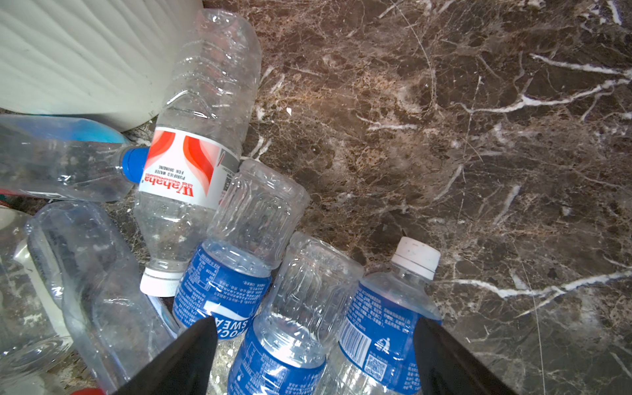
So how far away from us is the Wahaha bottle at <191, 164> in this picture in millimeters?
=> About 168 mm
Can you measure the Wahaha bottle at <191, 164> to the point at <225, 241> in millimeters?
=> About 62 mm
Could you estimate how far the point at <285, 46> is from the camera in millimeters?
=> About 245 mm
